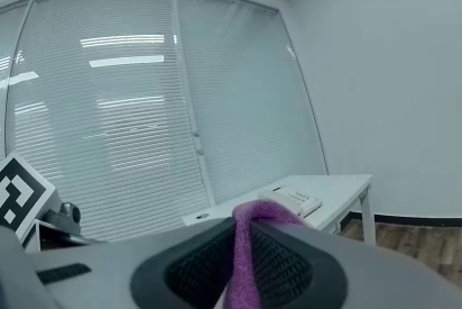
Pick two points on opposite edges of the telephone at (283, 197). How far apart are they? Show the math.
Real size ~ 19.6 cm
Endpoints: (264, 191), (315, 209)
Size in the image = sqrt((315 - 264)**2 + (209 - 191)**2) = 54 px
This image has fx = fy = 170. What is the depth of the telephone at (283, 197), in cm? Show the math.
Depth = focal length * real size / size in the image = 170 * 19.6 / 54 = 61.7 cm
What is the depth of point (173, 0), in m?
1.01
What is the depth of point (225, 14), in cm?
124.2
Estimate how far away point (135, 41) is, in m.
0.86
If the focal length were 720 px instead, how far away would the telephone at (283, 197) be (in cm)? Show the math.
Depth = focal length * real size / size in the image = 720 * 19.6 / 54 = 261.3 cm
